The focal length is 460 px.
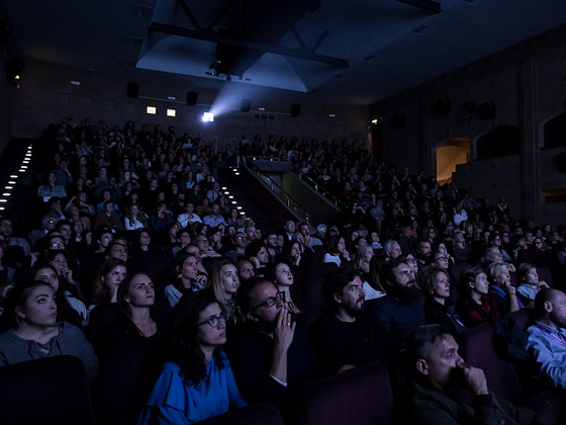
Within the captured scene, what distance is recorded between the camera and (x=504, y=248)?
8.20m

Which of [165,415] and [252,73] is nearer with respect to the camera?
[165,415]

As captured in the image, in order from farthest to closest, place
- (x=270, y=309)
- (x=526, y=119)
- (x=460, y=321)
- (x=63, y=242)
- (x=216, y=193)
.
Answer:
(x=526, y=119) → (x=216, y=193) → (x=63, y=242) → (x=460, y=321) → (x=270, y=309)

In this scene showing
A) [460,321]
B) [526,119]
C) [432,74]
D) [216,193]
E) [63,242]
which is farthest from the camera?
[432,74]

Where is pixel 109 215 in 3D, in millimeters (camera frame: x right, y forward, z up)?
(-2606, 7838, -43)

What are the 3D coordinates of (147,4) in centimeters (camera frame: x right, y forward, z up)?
(-279, 1064, 443)

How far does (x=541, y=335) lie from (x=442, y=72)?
47.6 feet

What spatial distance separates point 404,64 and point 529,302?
12475 millimetres

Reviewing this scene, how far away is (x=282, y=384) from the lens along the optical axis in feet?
6.70

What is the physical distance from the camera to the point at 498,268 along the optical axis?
144 inches

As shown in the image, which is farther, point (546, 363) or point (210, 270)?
point (210, 270)

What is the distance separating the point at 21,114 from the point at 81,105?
1.73 meters

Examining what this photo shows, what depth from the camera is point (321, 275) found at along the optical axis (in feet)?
16.5

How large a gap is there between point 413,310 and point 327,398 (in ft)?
5.13

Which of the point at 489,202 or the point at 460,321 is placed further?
the point at 489,202

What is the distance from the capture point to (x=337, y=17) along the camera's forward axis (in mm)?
12456

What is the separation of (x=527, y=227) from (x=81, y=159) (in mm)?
10005

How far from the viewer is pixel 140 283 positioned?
275cm

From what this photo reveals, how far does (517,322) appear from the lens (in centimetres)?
249

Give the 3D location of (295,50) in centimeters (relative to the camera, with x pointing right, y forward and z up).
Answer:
(44, 1333, 460)

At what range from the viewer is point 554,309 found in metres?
2.51

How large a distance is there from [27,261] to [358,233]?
14.1ft

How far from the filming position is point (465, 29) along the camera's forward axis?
11.7m
